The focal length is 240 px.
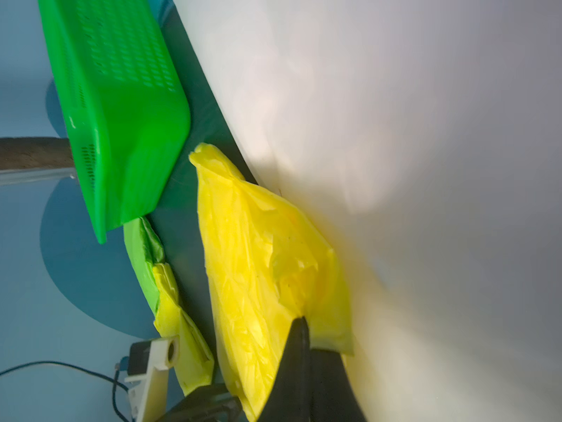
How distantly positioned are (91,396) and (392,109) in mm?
888

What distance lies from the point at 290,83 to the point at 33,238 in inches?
35.21

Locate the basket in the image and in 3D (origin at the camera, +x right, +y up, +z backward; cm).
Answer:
[116,109], at (-14.4, 8.4, -21.8)

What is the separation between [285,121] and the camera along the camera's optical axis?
0.111m

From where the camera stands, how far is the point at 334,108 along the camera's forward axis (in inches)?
3.54

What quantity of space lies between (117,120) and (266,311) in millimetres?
203

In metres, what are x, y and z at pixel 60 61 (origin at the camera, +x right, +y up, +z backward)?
(-0.317, 0.201, -0.363)

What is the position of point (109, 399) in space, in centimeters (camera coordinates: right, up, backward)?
(-43.8, -44.9, -65.2)

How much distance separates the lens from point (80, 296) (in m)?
0.693

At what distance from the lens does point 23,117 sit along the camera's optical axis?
0.601 m

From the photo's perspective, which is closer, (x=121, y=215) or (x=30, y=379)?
(x=121, y=215)

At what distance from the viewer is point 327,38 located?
0.083 meters

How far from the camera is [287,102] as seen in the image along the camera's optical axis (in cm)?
10.6

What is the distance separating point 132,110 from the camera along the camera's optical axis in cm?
22.9

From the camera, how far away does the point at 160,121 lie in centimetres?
25.1

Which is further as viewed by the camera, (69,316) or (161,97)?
(69,316)

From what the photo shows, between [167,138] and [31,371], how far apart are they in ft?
2.332

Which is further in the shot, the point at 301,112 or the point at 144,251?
the point at 144,251
